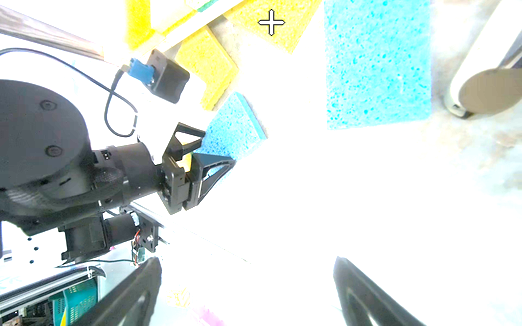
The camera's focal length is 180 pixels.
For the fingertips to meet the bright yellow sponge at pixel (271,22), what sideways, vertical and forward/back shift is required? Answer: To get to the bright yellow sponge at pixel (271,22): 0.9 inches right, 5.1 inches up and 7.7 inches forward.
